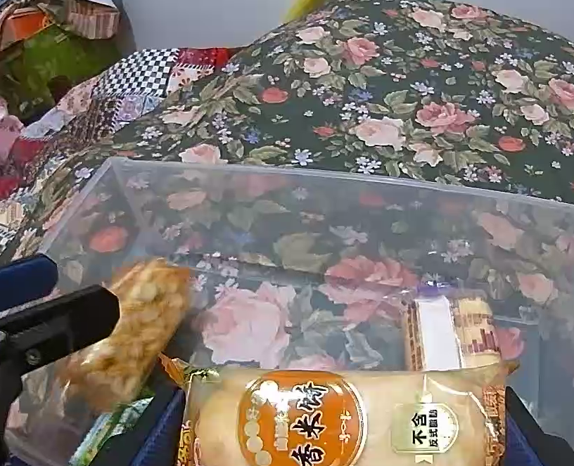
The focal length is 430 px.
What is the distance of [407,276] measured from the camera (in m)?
0.222

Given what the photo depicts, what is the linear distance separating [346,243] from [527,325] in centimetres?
10.7

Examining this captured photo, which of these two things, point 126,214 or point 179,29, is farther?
point 179,29

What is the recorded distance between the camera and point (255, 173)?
0.674 feet

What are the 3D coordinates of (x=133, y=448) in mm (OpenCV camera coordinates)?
(-35, 45, 82)

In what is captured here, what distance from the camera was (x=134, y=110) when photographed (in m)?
0.949

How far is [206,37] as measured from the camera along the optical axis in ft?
5.143

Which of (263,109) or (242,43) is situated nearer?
(263,109)

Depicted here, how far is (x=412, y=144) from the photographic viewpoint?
411 mm

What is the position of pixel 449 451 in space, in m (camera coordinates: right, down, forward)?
(0.036, 0.049, 0.083)

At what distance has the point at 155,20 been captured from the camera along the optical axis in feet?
5.094

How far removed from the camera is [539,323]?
0.198 m

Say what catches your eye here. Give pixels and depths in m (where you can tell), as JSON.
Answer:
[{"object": "wafer roll", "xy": [453, 333], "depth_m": 0.180}, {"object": "orange-labelled rice cracker packet", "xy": [347, 436], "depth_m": 0.090}, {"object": "clear plastic box", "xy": [347, 187]}, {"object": "peanut brittle packet", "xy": [143, 322], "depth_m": 0.199}, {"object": "green pea packet", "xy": [108, 429]}]

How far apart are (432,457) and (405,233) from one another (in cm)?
12.9

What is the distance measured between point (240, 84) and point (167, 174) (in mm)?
296

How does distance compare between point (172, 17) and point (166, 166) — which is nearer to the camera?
point (166, 166)

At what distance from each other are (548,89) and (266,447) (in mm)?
524

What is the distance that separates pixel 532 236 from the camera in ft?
0.562
